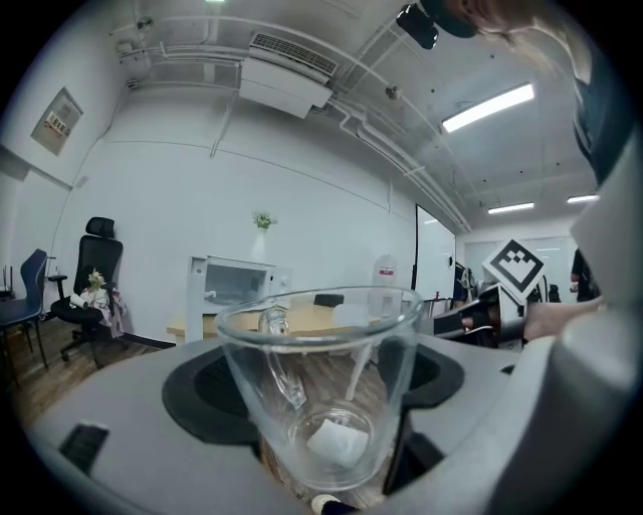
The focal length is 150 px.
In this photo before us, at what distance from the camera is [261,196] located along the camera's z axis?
1534 millimetres

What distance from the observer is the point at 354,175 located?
2.158 m

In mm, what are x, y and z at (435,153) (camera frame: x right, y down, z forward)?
(2255, -2044, 2210)

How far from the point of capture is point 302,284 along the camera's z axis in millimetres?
1691

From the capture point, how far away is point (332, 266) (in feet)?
6.172

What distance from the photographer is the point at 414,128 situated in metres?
1.801

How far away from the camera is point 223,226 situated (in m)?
1.344

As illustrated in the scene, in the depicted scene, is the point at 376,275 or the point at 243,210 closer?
the point at 243,210

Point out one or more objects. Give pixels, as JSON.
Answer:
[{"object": "cup", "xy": [319, 397]}]

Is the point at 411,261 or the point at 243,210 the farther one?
the point at 411,261

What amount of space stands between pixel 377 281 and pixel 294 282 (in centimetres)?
121.6

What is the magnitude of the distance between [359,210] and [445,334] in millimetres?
2194

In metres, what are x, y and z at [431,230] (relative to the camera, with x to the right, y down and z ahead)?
(1.176, -0.280, 1.391)

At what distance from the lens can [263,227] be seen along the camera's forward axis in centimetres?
87.3

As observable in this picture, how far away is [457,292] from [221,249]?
3.938 meters

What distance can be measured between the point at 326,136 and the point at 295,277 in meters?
2.133

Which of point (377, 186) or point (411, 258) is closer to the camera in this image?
point (377, 186)

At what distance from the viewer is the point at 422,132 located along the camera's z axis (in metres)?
1.843
